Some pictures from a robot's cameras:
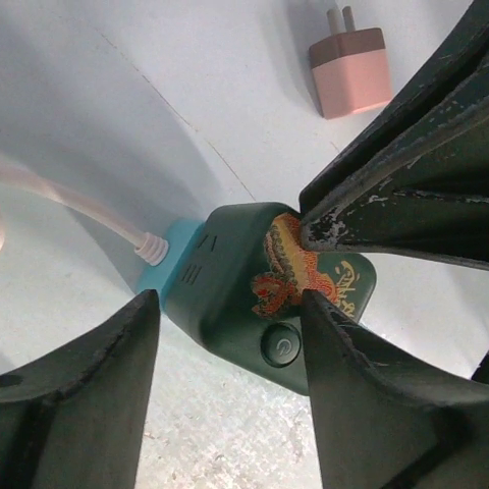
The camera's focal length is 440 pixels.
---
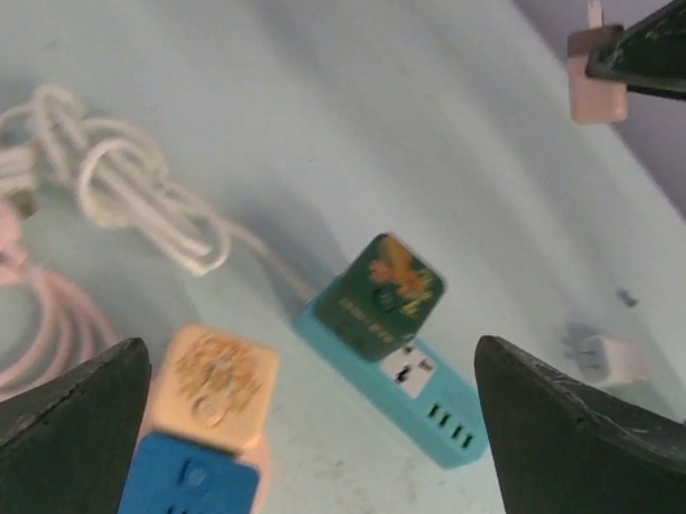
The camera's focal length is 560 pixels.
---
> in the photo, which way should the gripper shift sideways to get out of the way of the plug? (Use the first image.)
Left
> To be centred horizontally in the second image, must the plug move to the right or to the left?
Right
